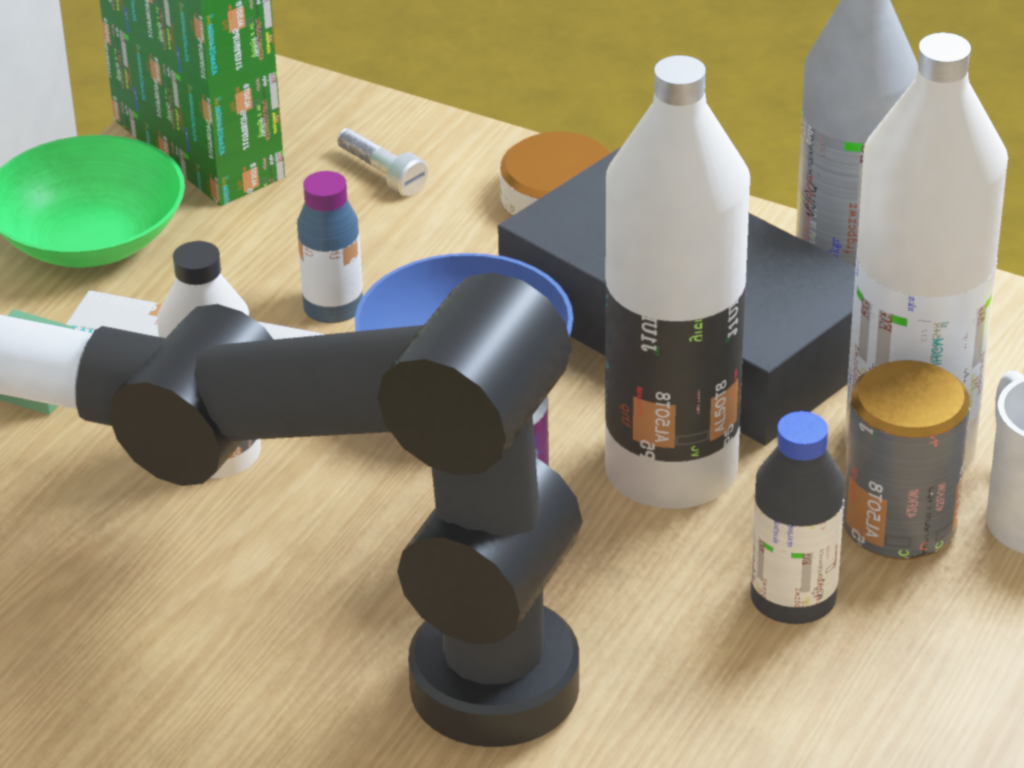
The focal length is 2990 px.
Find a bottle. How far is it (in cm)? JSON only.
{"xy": [797, 524], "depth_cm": 181.1}
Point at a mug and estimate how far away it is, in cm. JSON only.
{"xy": [1008, 464], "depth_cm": 187.8}
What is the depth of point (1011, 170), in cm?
368.8
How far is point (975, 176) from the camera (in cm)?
181.9
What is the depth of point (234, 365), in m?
1.79
